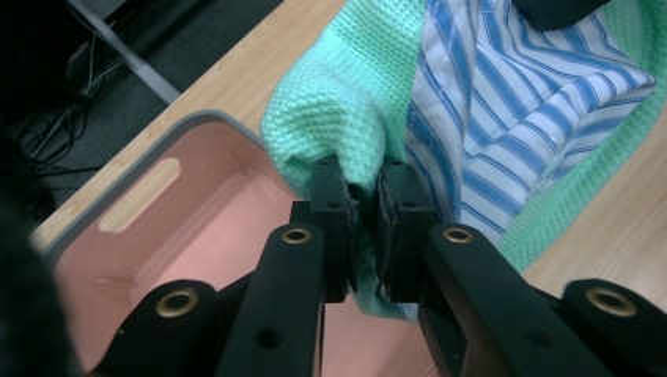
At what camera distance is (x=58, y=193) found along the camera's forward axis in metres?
1.371

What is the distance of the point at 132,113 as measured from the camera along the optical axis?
1.485 meters

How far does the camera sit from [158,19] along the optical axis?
1.741 m

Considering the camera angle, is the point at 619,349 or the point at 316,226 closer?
the point at 619,349

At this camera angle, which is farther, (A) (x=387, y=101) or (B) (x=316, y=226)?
(A) (x=387, y=101)

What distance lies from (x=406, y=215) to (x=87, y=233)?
290 mm

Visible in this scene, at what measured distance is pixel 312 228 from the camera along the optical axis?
0.078 metres

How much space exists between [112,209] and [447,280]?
1.027 ft

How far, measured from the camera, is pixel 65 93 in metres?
1.354

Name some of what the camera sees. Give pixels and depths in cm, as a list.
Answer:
- green knit (339, 118): 10.1 cm

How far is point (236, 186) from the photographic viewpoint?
0.343 meters

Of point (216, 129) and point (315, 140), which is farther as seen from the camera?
point (216, 129)

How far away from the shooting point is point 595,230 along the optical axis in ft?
0.843

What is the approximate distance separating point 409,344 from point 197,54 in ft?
5.383

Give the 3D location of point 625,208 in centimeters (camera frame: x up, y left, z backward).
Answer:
(-1.5, -22.3, -25.8)

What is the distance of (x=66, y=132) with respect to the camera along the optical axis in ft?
5.011

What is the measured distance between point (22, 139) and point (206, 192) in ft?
5.971

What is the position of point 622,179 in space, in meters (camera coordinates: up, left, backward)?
(0.007, -0.228, -0.268)
